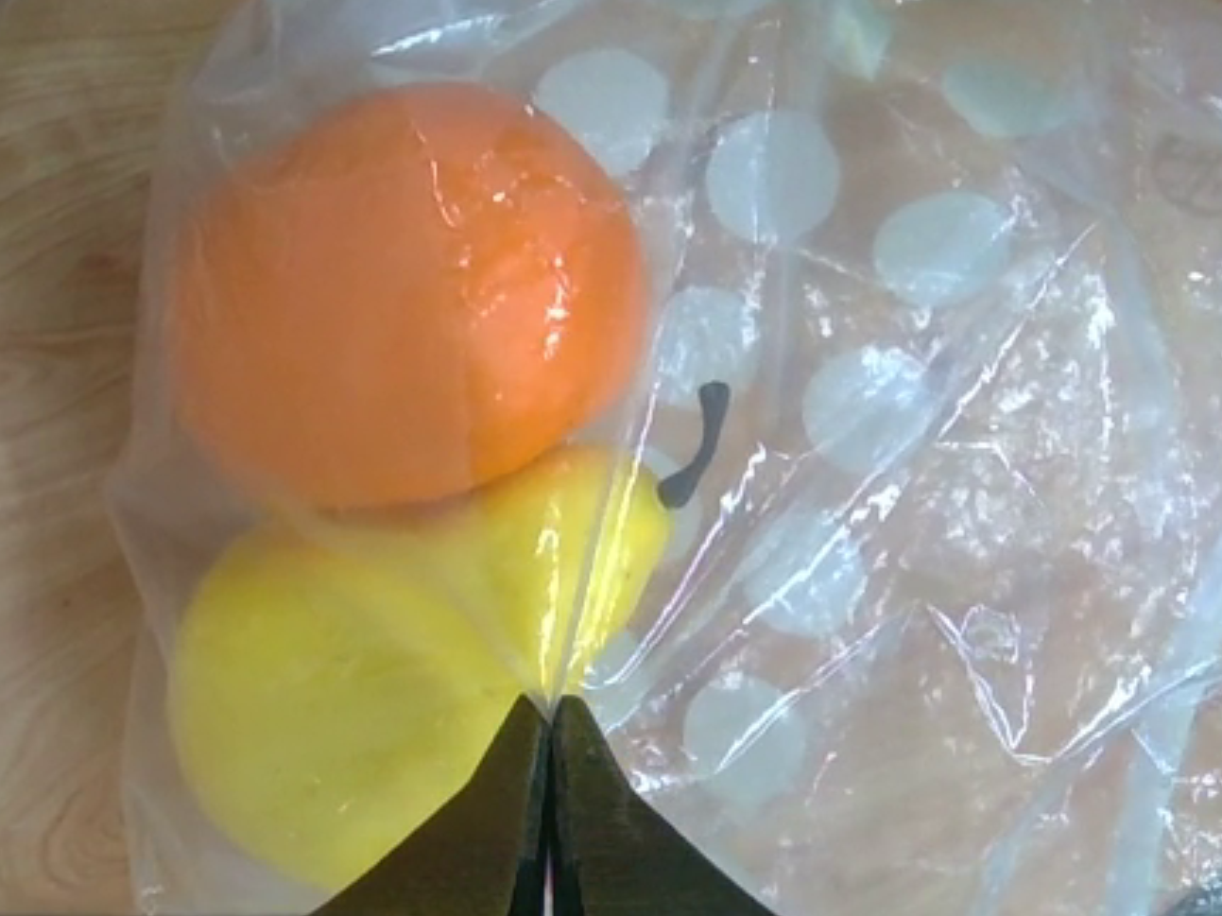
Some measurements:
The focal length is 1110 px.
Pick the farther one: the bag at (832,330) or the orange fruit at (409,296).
bag
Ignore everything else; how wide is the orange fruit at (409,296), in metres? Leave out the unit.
0.076
